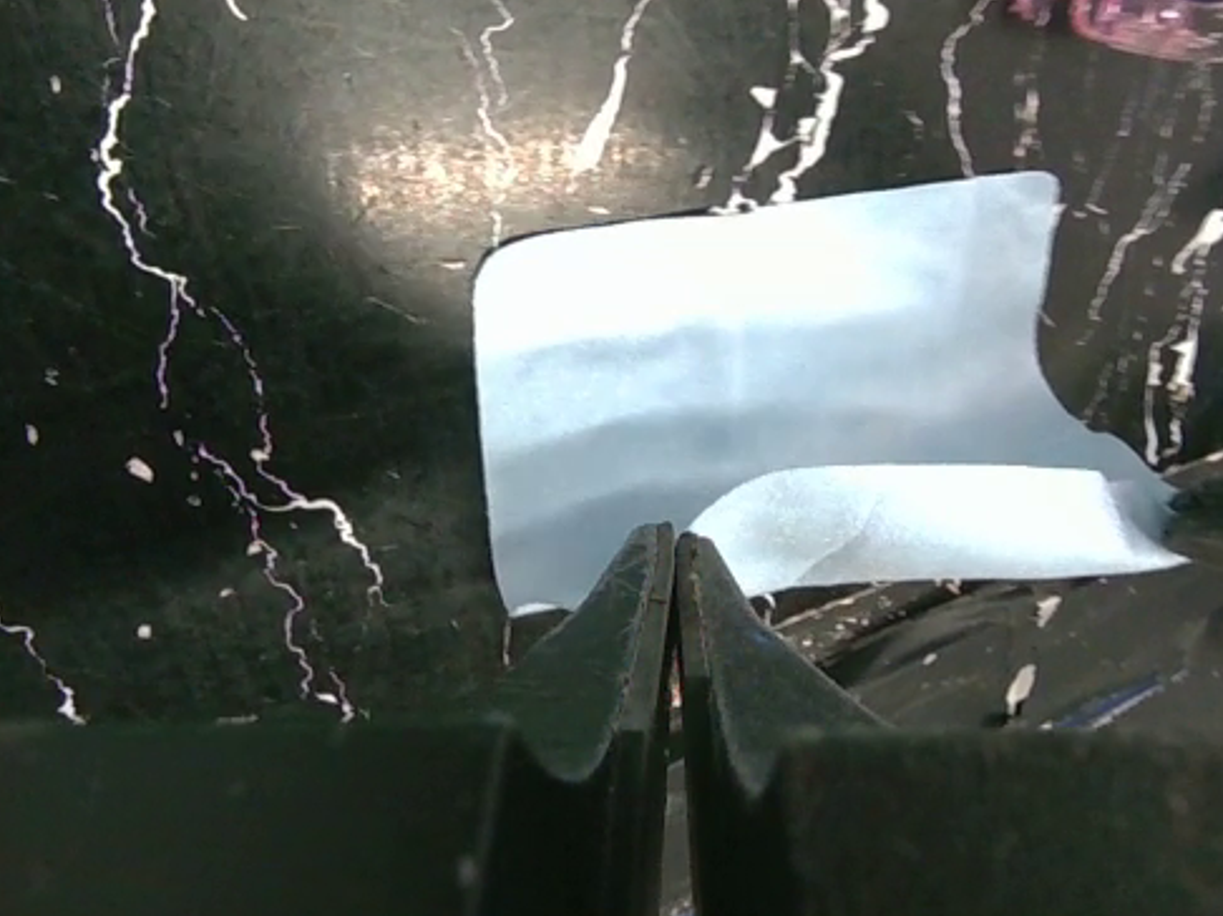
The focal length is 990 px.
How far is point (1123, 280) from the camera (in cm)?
24.9
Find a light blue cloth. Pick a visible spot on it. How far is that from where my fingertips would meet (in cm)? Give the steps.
Where the fingertips would meet: pixel (673, 554), depth ≈ 14.9 cm
Light blue cloth: pixel (801, 381), depth ≈ 20.9 cm
Forward = object depth − fingertip depth = 20.9 − 14.9 = 6.0 cm
Right of the fingertips ≈ 2.6 cm
Down from the fingertips ≈ -2.9 cm
Distance = √(forward² + right² + down²) = √(6.0² + 2.6² + (-2.9)²) = 7.2 cm
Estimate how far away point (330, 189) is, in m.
0.15
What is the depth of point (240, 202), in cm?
14.2
